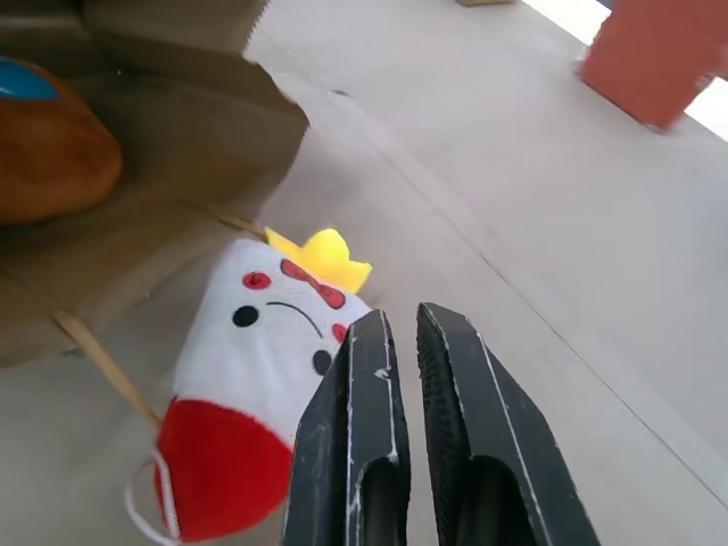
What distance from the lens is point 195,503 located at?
11.9cm

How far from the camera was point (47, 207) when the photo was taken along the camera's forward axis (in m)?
0.186

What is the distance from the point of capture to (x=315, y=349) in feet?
0.482

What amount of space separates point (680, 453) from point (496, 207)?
0.544 ft

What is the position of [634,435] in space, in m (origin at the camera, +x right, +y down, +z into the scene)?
(0.134, 0.078, 0.215)

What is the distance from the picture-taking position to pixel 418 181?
0.957 ft

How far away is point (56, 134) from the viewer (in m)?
0.187

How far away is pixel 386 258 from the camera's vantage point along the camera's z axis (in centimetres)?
24.7

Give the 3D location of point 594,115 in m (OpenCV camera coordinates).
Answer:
(0.213, -0.143, 0.400)

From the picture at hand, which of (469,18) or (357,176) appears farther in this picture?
(469,18)

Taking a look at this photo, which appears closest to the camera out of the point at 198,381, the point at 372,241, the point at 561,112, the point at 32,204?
the point at 198,381

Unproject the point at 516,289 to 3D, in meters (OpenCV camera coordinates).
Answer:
(0.090, 0.009, 0.255)

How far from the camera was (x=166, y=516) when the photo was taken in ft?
0.389

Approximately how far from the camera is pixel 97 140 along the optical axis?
20.0 cm

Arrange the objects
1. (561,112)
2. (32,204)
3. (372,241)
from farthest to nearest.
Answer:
1. (561,112)
2. (372,241)
3. (32,204)

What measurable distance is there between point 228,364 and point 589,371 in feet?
0.617

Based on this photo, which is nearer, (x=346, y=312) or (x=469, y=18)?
(x=346, y=312)

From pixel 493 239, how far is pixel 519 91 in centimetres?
19.6

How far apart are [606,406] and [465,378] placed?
193 mm

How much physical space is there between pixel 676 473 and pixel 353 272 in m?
0.178

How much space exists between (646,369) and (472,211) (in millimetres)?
132

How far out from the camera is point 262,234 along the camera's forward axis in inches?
7.55
